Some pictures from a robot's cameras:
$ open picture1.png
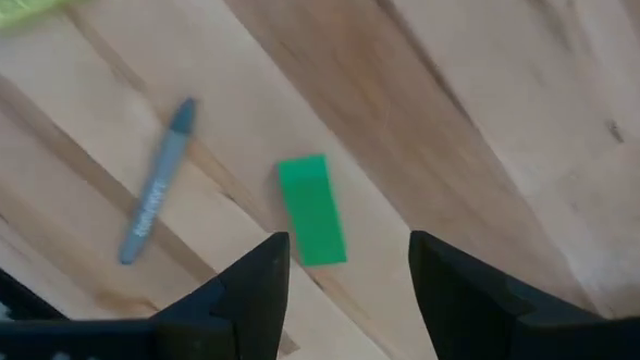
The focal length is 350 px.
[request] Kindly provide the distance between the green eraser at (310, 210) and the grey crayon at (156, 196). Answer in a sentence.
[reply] The Euclidean distance from the green eraser at (310, 210) to the grey crayon at (156, 196) measures 67 mm.
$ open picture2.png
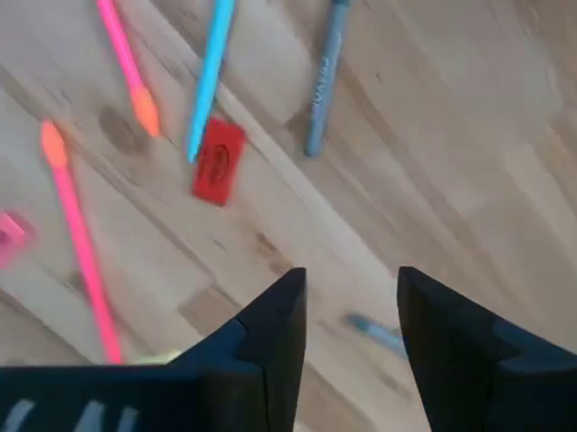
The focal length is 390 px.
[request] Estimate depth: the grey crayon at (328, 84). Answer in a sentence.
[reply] The grey crayon at (328, 84) is at a depth of 199 mm.
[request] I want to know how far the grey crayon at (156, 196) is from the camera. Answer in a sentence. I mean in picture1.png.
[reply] Measured from the camera, the grey crayon at (156, 196) is 153 mm away.
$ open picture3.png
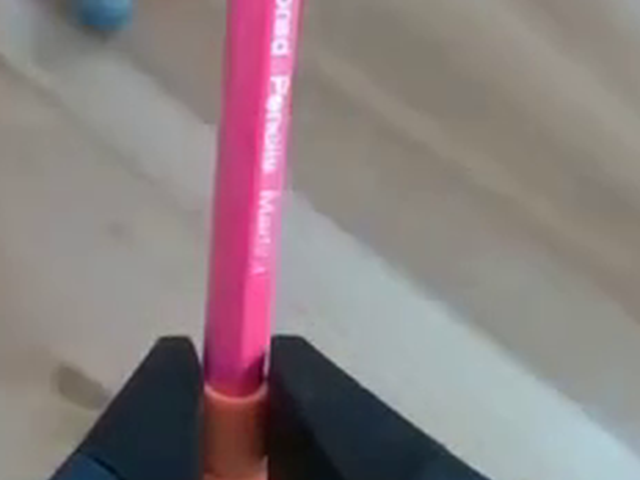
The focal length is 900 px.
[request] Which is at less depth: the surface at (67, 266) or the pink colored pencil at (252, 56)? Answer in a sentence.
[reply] Comparing the surface at (67, 266) with the pink colored pencil at (252, 56), the nearer to the camera is the pink colored pencil at (252, 56).
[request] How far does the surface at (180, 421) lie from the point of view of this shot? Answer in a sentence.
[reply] The range from the camera to the surface at (180, 421) is 81 mm.
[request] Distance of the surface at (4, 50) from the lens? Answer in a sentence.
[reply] The z-distance from the camera to the surface at (4, 50) is 124 mm.
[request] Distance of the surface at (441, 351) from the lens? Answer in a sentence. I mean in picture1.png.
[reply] The distance between the lens and the surface at (441, 351) is 84 mm.
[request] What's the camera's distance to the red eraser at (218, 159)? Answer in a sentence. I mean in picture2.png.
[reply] In camera coordinates, the red eraser at (218, 159) has a depth of 222 mm.
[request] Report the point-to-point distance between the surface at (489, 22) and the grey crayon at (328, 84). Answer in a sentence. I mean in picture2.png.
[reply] The actual distance between the surface at (489, 22) and the grey crayon at (328, 84) is close to 82 mm.
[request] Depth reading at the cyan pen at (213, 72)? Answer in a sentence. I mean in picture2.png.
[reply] The depth of the cyan pen at (213, 72) is 205 mm.
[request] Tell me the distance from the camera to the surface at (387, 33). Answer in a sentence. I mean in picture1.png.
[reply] Along the camera's viewing axis, the surface at (387, 33) is 119 mm out.
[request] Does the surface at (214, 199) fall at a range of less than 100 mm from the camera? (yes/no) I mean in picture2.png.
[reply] no
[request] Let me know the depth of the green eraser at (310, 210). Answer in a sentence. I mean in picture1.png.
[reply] Relative to the camera, the green eraser at (310, 210) sits at a depth of 149 mm.
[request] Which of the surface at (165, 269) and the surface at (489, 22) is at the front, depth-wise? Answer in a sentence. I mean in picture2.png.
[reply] From the camera's viewpoint, the closer of the surface at (165, 269) and the surface at (489, 22) is the surface at (489, 22).
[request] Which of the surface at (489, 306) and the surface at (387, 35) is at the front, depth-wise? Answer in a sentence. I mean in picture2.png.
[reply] Between the surface at (489, 306) and the surface at (387, 35), the one that comes first in depth is the surface at (387, 35).
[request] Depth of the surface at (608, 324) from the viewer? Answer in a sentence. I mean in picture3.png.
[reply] In camera coordinates, the surface at (608, 324) has a depth of 168 mm.
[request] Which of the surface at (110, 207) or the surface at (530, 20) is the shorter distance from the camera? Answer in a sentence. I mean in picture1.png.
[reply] Between the surface at (110, 207) and the surface at (530, 20), the lens is nearest to the surface at (530, 20).
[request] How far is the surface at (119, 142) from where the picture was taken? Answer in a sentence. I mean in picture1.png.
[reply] Measured from the camera, the surface at (119, 142) is 144 mm away.
